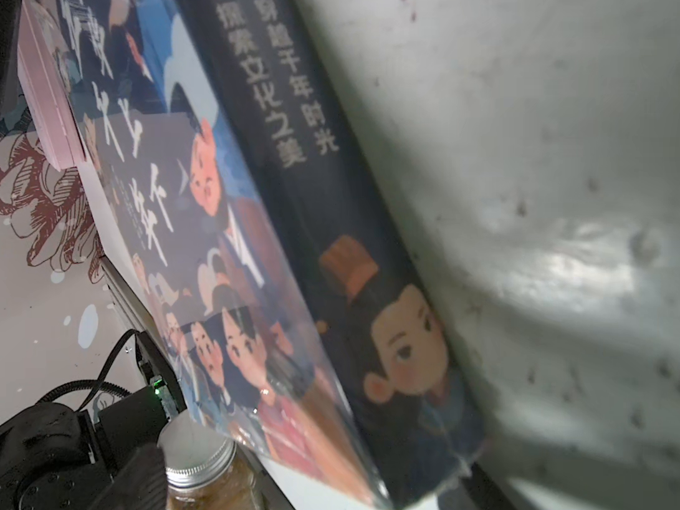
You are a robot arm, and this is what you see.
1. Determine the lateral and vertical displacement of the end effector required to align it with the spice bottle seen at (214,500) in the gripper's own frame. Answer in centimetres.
4.5 cm to the left; 13.9 cm down
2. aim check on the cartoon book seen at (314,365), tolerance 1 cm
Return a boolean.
False
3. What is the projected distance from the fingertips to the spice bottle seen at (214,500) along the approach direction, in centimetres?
7.9 cm
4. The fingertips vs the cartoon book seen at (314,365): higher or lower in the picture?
Lower
